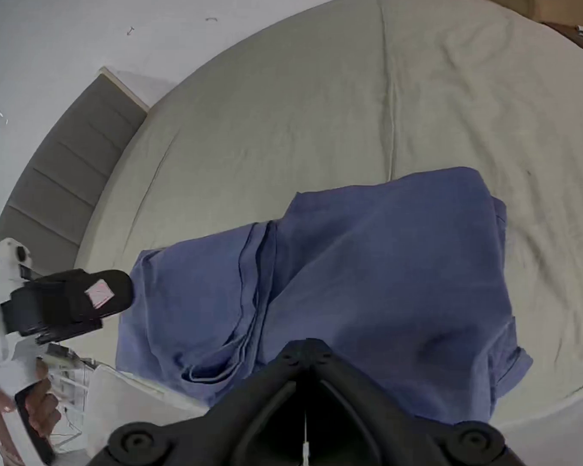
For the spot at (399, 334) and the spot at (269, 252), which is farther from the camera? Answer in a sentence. The farther one is the spot at (269, 252).
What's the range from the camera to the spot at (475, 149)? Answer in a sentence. Its depth is about 17 cm.
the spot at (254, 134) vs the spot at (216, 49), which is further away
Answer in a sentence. The spot at (216, 49) is the farther one.
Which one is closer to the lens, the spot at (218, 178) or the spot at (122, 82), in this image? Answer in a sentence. The closer one is the spot at (218, 178).
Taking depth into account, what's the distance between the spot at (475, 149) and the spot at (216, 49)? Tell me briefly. Looks like 114 cm.
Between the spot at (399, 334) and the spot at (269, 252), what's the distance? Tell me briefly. 14 cm
